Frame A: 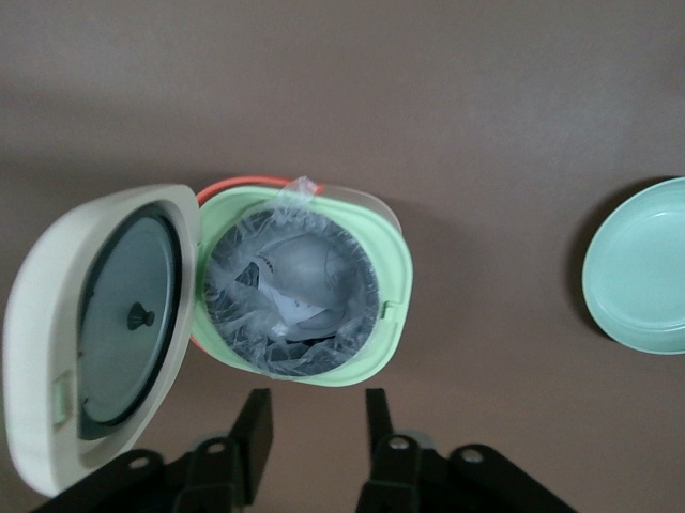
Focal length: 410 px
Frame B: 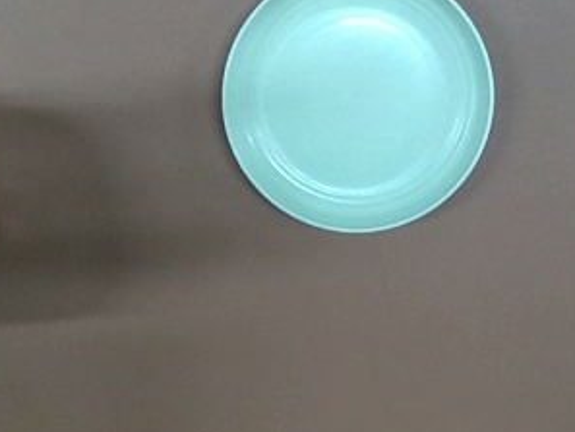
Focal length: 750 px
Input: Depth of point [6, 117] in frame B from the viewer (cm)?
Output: Roughly 59.0 centimeters.
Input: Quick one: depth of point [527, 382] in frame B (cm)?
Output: Roughly 62.5 centimeters.
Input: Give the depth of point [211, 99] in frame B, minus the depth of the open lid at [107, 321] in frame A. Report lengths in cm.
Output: 32.8 centimeters.
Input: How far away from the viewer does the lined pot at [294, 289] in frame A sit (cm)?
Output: Roughly 32.6 centimeters.
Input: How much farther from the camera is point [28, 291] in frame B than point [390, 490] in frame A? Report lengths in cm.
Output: 55.1 centimeters.
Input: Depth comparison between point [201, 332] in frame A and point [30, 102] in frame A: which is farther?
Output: Point [30, 102] in frame A.
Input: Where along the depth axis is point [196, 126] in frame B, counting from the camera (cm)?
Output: Roughly 58.2 centimeters.
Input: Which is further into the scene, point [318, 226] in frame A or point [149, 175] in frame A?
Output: Point [149, 175] in frame A.
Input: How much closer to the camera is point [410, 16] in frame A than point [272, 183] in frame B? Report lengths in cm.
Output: 14.9 centimeters.
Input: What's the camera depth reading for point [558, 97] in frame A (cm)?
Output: Roughly 43.0 centimeters.
